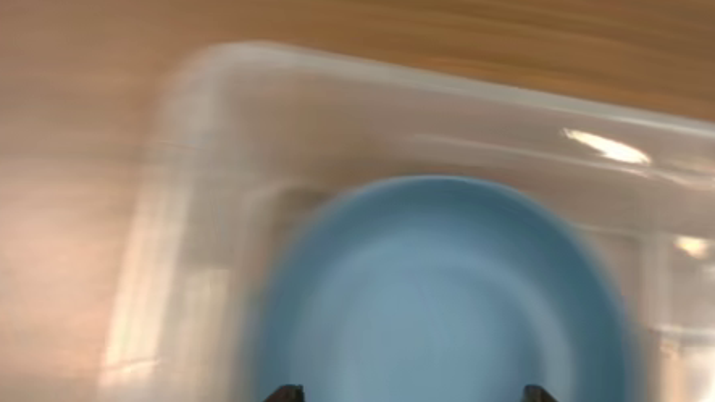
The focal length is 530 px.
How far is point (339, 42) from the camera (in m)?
0.377
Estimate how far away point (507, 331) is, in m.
0.316
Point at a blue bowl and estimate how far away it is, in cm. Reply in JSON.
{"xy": [439, 314], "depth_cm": 31.3}
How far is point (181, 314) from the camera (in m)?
0.316
